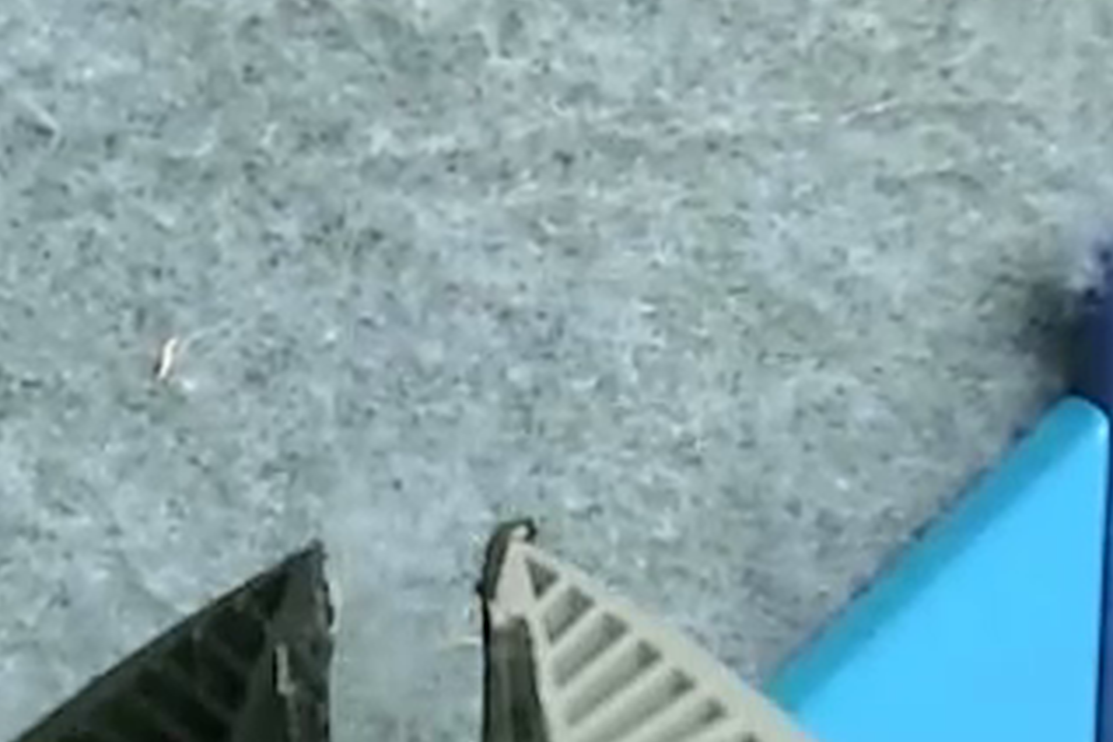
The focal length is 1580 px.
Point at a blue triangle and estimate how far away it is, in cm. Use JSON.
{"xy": [953, 680], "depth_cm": 13.3}
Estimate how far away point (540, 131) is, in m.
0.133
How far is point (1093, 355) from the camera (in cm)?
13.3
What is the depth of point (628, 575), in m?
0.140
